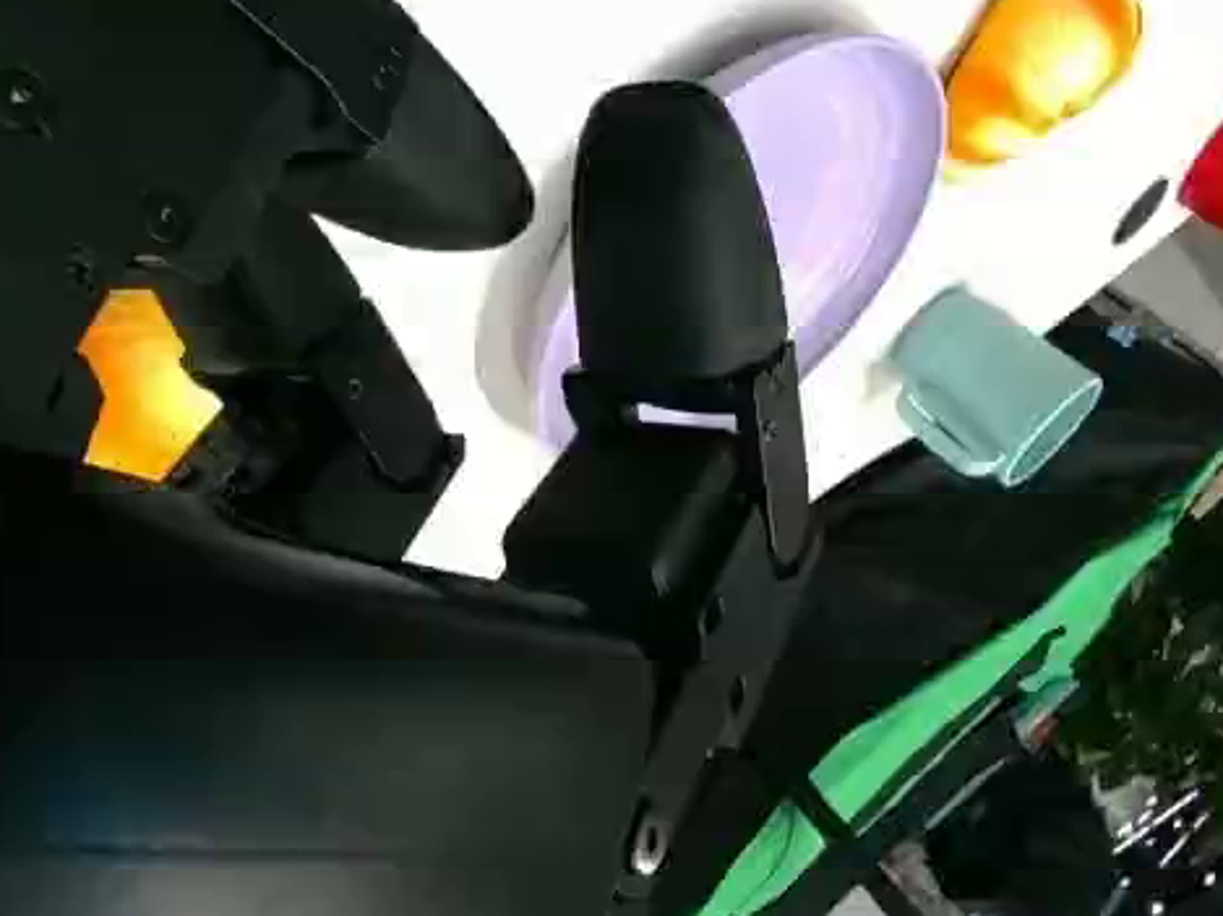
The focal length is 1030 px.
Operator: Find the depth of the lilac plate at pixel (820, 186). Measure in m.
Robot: Around 0.395 m
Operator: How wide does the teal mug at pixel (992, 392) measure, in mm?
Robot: Around 116 mm
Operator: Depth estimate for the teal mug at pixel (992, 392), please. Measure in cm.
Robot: Around 54.7 cm
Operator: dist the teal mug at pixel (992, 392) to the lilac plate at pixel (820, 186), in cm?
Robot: Around 20.5 cm
